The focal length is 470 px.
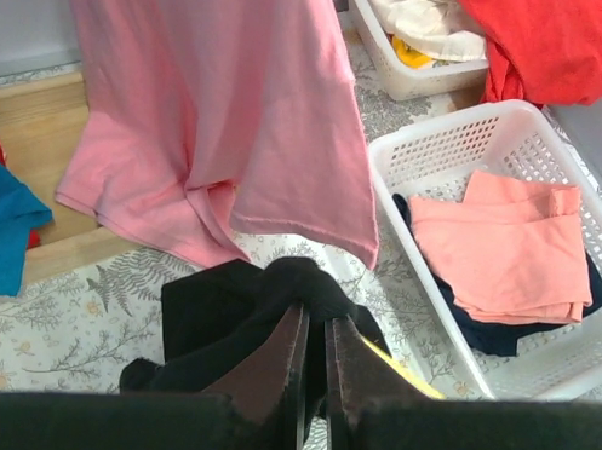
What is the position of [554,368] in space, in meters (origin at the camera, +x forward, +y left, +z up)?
(0.527, -0.298, -0.169)

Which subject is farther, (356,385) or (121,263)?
(121,263)

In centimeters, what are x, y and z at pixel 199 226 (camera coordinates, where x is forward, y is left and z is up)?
(57.3, 12.2, -0.3)

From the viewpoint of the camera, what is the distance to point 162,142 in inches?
24.61

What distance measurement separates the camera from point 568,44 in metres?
0.64

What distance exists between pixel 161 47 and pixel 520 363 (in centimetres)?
55.5

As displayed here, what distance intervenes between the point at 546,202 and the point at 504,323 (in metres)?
0.17

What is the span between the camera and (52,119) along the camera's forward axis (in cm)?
64.3

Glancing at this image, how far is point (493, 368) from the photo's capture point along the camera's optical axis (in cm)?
56.8

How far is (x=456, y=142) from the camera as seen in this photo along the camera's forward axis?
633 mm

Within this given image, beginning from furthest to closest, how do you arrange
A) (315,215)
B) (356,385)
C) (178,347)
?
(178,347), (315,215), (356,385)

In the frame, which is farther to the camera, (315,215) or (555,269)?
(555,269)

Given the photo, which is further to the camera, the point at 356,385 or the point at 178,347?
the point at 178,347

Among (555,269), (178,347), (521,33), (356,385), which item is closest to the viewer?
(356,385)

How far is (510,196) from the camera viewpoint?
646mm

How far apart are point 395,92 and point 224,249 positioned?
1.150 feet

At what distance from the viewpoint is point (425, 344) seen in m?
0.58

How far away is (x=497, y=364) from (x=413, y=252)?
200 millimetres

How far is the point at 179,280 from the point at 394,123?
0.39 meters

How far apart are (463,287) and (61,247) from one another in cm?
46.2

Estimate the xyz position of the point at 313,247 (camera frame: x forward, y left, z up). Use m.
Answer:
(0.617, -0.016, -0.030)

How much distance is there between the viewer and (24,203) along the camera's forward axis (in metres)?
0.55

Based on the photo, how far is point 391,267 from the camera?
61.8 cm
